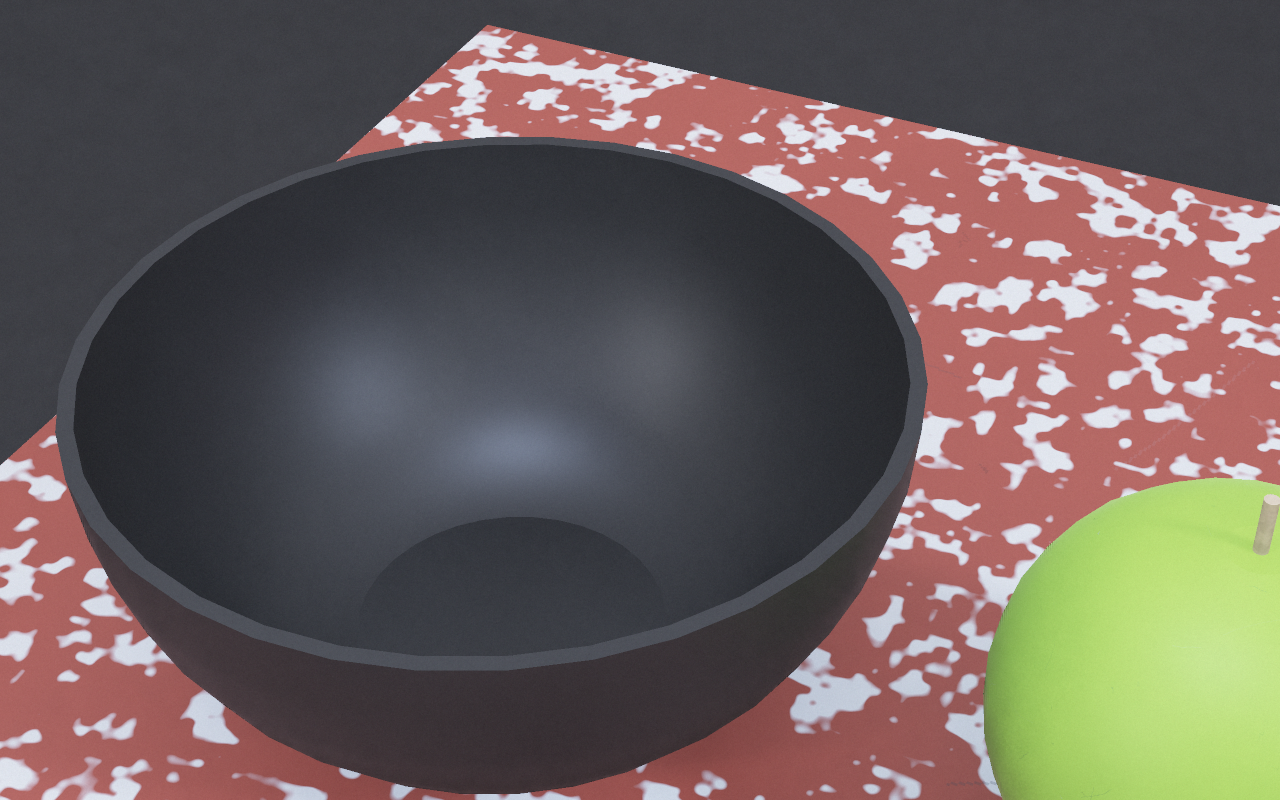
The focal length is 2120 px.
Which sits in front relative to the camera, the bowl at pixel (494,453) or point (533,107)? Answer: bowl at pixel (494,453)
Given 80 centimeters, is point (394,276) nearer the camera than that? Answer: Yep
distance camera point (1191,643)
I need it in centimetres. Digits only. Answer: 31.6
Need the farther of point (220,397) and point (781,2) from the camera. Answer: point (781,2)
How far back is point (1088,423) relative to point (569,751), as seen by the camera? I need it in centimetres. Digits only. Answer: 13.0
